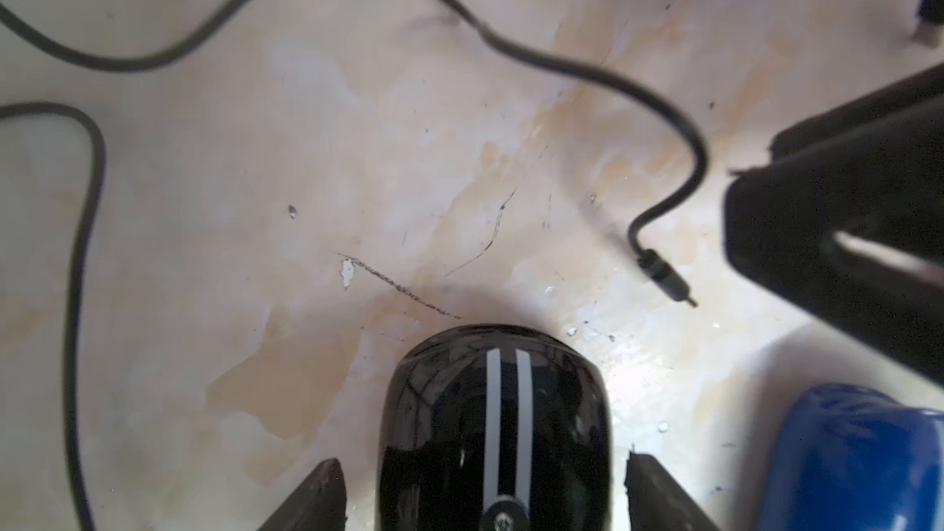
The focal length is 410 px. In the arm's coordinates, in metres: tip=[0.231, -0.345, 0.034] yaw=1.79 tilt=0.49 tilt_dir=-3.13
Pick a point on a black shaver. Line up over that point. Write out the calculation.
Black shaver: pixel (493, 494)
Where the gripper would land: (479, 488)
Error right in the picture: about 0.002 m
Error up in the picture: about 0.004 m
Picture right, in the arm's axes = (cos(yaw), sin(yaw)) = (cos(1.79), sin(1.79)) = (-0.217, 0.976)
Picture up, in the arm's axes = (-sin(yaw), cos(yaw)) = (-0.976, -0.217)
Move = error right * picture right + error up * picture up = 0.002 * (-0.217, 0.976) + 0.004 * (-0.976, -0.217) = (-0.004, 0.001) m
Goal = tip + move = (0.231, -0.345) + (-0.004, 0.001) = (0.227, -0.344) m
Length of the move = sqrt((-0.004)^2 + 0.001^2) = 0.004 m
Lined up already (within 0.02 m)? 0.004 < 0.02, so yes
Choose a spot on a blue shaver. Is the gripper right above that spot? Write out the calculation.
Blue shaver: pixel (880, 512)
Where the gripper would land: (479, 488)
Error right in the picture: about 0.097 m
Error up in the picture: about -0.008 m
Picture right, in the arm's axes = (cos(yaw), sin(yaw)) = (cos(1.79), sin(1.79)) = (-0.217, 0.976)
Picture up, in the arm's axes = (-sin(yaw), cos(yaw)) = (-0.976, -0.217)
Move = error right * picture right + error up * picture up = 0.097 * (-0.217, 0.976) + (-0.008) * (-0.976, -0.217) = (-0.013, 0.096) m
Goal = tip + move = (0.231, -0.345) + (-0.013, 0.096) = (0.218, -0.249) m
Length of the move = sqrt((-0.013)^2 + 0.096^2) = 0.097 m
Lined up (within 0.02 m)? 0.097 >= 0.02, so no
